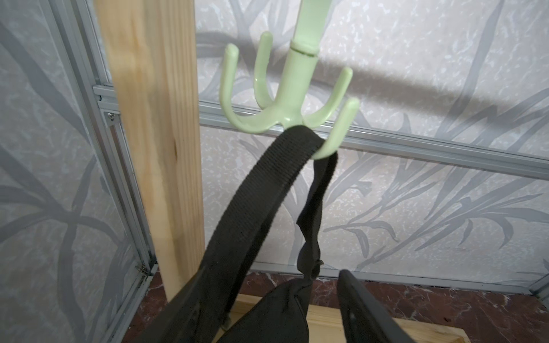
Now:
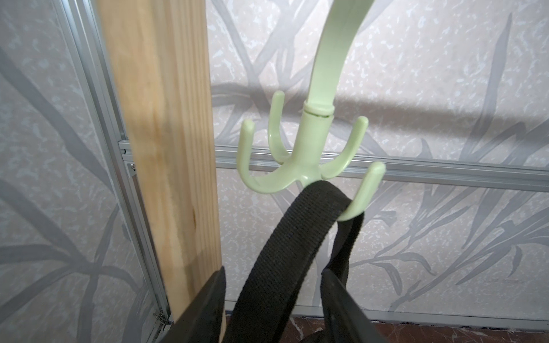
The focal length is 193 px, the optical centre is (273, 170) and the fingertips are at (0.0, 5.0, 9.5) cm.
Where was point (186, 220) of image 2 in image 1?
[166, 147]
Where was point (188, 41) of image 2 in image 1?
out of view
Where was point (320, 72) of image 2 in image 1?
[308, 4]
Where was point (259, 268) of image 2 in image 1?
[236, 200]
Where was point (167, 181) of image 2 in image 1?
[147, 101]
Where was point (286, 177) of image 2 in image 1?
[269, 119]
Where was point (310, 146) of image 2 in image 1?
[294, 86]
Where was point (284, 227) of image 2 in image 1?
[263, 164]
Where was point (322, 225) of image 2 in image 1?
[297, 159]
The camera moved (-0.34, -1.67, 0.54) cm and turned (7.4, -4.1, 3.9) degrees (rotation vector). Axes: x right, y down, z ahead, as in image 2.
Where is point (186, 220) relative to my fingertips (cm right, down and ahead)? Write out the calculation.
Same point in image 1: (166, 147)
Lens distortion: small, but non-square pixels can throw off triangulation
Depth: about 9.1 cm
Right of the camera: about -4.1 cm
Down from the camera: about 2.2 cm
From the fingertips = (right, down, depth) - fingertips = (-4.1, 2.2, 9.1) - (0.0, 5.0, 9.5) = (-4.1, -2.8, -0.4) cm
Between the fingers? no
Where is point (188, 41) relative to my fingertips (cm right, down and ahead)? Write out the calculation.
Same point in image 1: out of view, so can't triangulate
Depth: about 7.7 cm
Right of the camera: about -3.4 cm
Down from the camera: about -4.9 cm
From the fingertips = (right, down, depth) - fingertips = (-3.4, -4.9, 7.7) - (0.0, 5.0, 9.5) = (-3.4, -9.9, -1.8) cm
Between the fingers? no
